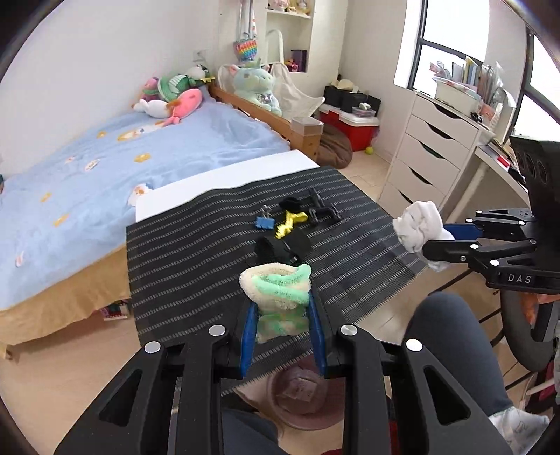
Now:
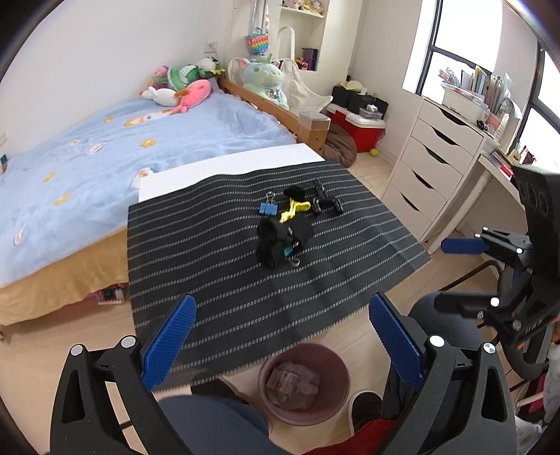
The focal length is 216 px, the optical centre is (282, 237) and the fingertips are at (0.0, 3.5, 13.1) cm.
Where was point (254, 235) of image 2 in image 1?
[252, 251]
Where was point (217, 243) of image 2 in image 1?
[215, 261]
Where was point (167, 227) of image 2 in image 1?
[165, 247]
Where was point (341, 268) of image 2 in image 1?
[341, 279]
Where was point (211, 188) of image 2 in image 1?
[207, 204]
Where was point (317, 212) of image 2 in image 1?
[315, 223]
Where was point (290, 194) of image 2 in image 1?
[285, 206]
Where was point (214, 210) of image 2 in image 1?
[210, 227]
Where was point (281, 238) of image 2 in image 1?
[278, 254]
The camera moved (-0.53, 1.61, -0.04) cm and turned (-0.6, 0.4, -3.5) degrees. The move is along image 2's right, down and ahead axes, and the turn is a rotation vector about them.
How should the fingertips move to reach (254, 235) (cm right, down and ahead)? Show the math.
Match in image 1: (252, 251)
Lens distortion: small
Without the rotation = (252, 251) rotated by (0.6, -0.4, 3.5) degrees = (250, 247)
Parallax in y = 247 - 235 = 12 px
Pixels from centre = 247 - 237 = 10 px
Depth = (focal length · move down - pixels from centre · move ahead) / parallax = (216 · 1.61 - 10 · (-0.04)) / 12 = (347.76 - (-0.4)) / 12 = 348.16 / 12 = 29.0 cm
Right of the camera = (x - centre x) · depth / focal length = (254 - 282) · 29.0 / 216 = -3.8 cm
Down from the camera = (y - centre y) · depth / focal length = (235 - 237) · 29.0 / 216 = -0.3 cm
From the fingertips = (right, down, depth) - fingertips = (-3.8, -0.3, 29.0) - (0.0, 3.5, 13.1) = (-3.8, -3.8, 15.9) cm
Is that point where the fingertips would close? no
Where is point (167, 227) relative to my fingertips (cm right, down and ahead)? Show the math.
Match in image 1: (165, 247)
Lens distortion: too large to triangulate
Depth ≈ 28.6 cm
Right of the camera ≈ -17.1 cm
Down from the camera ≈ -1.5 cm
From the fingertips = (right, down, depth) - fingertips = (-17.1, -1.5, 28.6) - (0.0, 3.5, 13.1) = (-17.1, -5.0, 15.5) cm
Is that point where the fingertips would close? no
